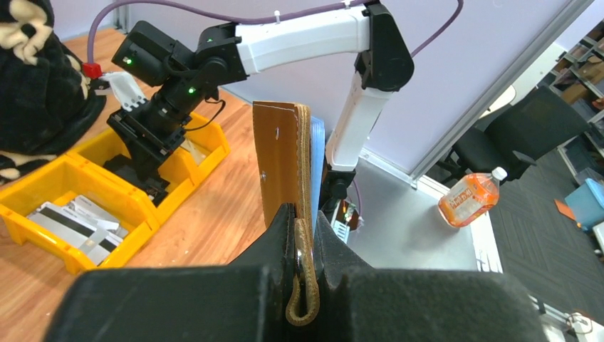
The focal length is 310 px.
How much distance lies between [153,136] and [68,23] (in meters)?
0.580

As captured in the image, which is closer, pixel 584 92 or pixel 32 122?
pixel 32 122

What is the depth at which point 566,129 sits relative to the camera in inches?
80.04

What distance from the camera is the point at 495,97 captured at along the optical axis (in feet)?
2.497

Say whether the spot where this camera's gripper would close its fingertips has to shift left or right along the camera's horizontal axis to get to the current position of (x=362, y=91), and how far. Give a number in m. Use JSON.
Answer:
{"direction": "right", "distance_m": 0.088}

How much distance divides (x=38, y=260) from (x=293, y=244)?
525 mm

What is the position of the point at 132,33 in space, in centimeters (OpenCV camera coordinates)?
(-22.1, -17.7, 38.4)

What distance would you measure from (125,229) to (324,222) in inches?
19.83

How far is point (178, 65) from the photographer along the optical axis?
0.412 m

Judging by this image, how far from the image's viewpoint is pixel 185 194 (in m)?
0.574

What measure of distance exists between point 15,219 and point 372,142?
818mm

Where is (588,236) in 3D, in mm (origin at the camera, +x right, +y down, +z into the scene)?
(2894, 645, 3128)

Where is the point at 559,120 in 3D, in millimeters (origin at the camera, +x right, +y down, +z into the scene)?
(1732, -367, 2088)

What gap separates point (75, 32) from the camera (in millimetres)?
797

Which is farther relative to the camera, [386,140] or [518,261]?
[518,261]

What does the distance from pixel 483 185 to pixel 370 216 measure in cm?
31.0

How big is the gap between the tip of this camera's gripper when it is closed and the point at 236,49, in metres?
0.327

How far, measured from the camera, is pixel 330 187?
0.643 metres

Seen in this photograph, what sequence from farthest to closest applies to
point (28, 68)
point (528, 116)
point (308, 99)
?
1. point (528, 116)
2. point (308, 99)
3. point (28, 68)

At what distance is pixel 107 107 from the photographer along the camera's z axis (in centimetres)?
67.7

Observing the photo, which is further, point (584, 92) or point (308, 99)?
point (584, 92)

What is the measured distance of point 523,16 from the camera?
656mm

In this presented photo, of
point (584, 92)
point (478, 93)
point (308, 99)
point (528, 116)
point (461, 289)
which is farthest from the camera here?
point (584, 92)

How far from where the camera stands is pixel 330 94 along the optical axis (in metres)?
0.894

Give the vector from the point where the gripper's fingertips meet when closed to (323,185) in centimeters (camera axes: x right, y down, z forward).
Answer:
(3.5, 0.6, 50.0)

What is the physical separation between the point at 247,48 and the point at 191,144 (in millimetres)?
351

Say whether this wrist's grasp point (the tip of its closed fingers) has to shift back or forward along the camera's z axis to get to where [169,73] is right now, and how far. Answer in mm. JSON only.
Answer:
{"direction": "forward", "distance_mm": 267}
